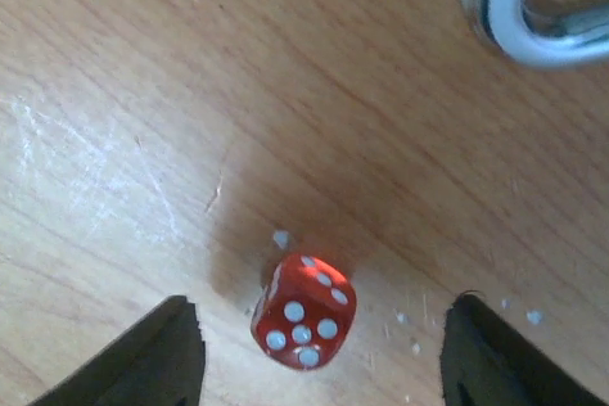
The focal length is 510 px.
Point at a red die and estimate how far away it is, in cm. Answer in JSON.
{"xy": [305, 311], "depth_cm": 9.2}
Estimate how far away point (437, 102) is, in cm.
9.6
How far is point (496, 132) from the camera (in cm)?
9.7
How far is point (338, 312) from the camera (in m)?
0.092
